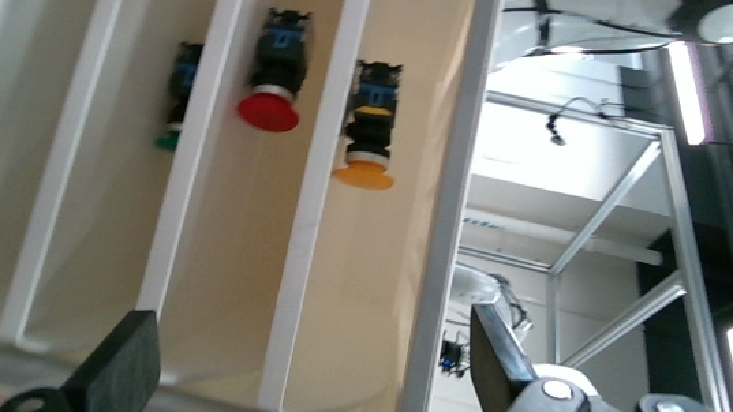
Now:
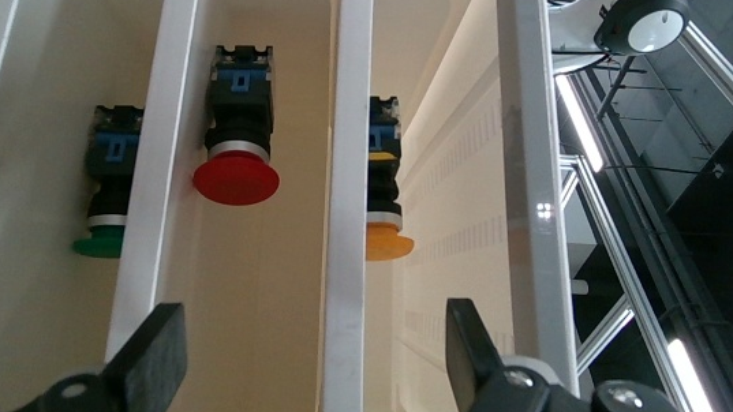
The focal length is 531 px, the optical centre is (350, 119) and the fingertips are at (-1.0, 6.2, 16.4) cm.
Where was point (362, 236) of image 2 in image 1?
[328, 169]
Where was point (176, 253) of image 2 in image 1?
[218, 160]
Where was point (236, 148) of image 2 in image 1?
[270, 90]
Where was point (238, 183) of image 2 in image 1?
[267, 116]
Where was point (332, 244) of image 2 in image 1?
[306, 170]
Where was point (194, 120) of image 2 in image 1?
[244, 64]
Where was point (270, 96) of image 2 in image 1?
[304, 52]
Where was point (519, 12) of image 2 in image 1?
[480, 17]
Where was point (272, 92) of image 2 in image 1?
[306, 49]
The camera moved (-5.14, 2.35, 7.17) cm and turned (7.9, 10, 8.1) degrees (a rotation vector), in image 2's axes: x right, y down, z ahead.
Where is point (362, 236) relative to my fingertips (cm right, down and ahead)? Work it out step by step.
In image 1: (328, 169)
Lens distortion: small
Without the rotation = (328, 169) rotated by (-7.9, -10, -8.1) degrees = (245, 256)
Shift in x = 245 - 362 = -117 px
Pixels from centre = 245 - 350 = -105 px
Depth = (focal length * move right - pixels from centre * move ahead) / shift = (531 * (-5.14) - (-105) * 7.17) / (-117) = (-2729.34 - (-752.85)) / (-117) = -1976.49 / (-117) = 16.9 cm
Right of the camera = (x - centre x) * depth / focal length = (362 - 350) * 16.9 / 531 = 0.4 cm
Down from the camera = (y - centre y) * depth / focal length = (236 - 119) * 16.9 / 531 = 3.7 cm
From the fingertips = (right, down, depth) - fingertips = (0.4, 3.7, 16.9) - (-1.0, 6.2, 16.4) = (1.4, -2.5, 0.5) cm
Between the fingers? no
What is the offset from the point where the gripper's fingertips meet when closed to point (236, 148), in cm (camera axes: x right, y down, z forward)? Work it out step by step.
In image 1: (270, 90)
Lens distortion: small
Without the rotation = (270, 90) rotated by (-7.9, -10, -8.1) degrees = (173, 183)
Shift in x = 173 - 236 = -63 px
Pixels from centre = 173 - 350 = -177 px
Depth = (focal length * move right - pixels from centre * move ahead) / shift = (531 * (-5.14) - (-177) * 7.17) / (-63) = (-2729.34 - (-1269.09)) / (-63) = -1460.25 / (-63) = 23.2 cm
Right of the camera = (x - centre x) * depth / focal length = (236 - 350) * 23.2 / 531 = -5.0 cm
Down from the camera = (y - centre y) * depth / focal length = (148 - 119) * 23.2 / 531 = 1.3 cm
From the fingertips = (right, down, depth) - fingertips = (-5.0, 1.3, 23.2) - (-1.0, 6.2, 16.4) = (-4.0, -4.9, 6.8) cm
Between the fingers? no
